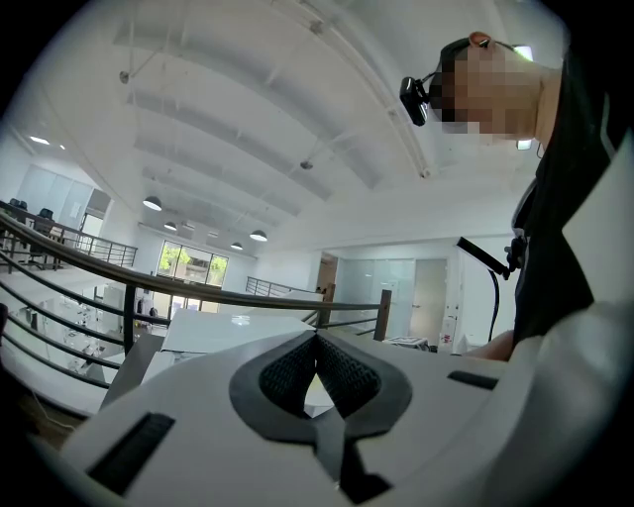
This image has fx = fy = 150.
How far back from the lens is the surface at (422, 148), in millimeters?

The camera is separated from the surface at (422, 148) by 1898 mm.

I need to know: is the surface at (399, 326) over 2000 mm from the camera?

yes

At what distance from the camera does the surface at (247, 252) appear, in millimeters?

Seen from the camera, the surface at (247, 252) lies at a depth of 6747 mm.

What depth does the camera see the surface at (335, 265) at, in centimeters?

The range from the camera to the surface at (335, 265) is 599 cm.

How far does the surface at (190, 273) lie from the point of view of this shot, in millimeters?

The surface at (190, 273) has a depth from the camera of 5546 mm.

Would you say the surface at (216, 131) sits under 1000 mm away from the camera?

no

